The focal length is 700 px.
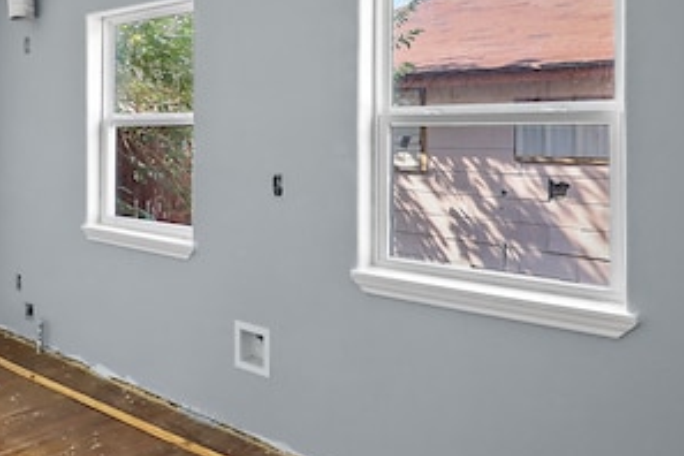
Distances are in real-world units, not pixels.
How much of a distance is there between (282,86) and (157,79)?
1.03m

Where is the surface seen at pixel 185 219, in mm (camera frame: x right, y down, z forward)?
(-844, -45, 3663)

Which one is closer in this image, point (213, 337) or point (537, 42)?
point (537, 42)

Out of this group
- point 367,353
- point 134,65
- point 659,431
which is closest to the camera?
point 659,431

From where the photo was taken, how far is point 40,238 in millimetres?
4297

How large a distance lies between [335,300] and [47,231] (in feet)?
7.32

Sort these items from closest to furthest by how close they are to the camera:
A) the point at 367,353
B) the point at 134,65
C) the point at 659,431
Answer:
the point at 659,431 → the point at 367,353 → the point at 134,65

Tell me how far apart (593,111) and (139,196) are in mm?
2441

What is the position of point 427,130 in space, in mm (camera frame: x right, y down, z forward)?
(311, -391, 2818)

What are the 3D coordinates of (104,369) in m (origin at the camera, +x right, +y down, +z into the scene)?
(-1.37, 0.81, 3.96)

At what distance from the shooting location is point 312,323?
10.1 ft

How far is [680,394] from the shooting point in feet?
7.59

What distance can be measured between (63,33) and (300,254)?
217 cm

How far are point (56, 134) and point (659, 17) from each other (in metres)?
3.29

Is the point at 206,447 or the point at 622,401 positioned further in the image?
the point at 206,447

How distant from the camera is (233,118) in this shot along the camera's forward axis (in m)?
3.22

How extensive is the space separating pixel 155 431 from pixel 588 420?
1.86 meters

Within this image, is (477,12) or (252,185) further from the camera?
(252,185)

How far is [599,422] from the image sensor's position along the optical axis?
2449mm

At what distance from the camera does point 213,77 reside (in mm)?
3270

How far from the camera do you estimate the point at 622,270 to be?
8.00 ft

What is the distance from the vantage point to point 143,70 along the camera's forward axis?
12.4 feet

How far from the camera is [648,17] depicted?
2.25 meters
